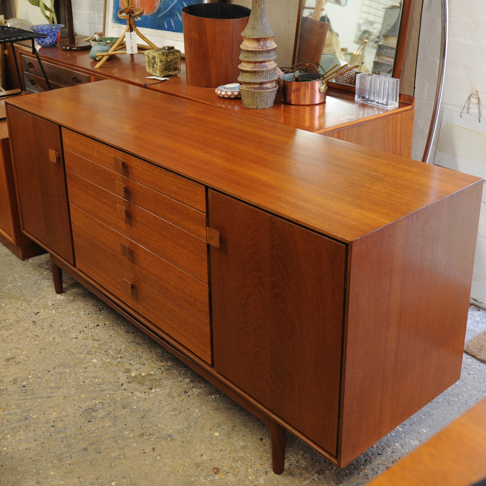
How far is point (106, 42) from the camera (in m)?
3.043
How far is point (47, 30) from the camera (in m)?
3.326
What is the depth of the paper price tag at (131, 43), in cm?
282.6
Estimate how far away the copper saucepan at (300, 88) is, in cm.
206.8
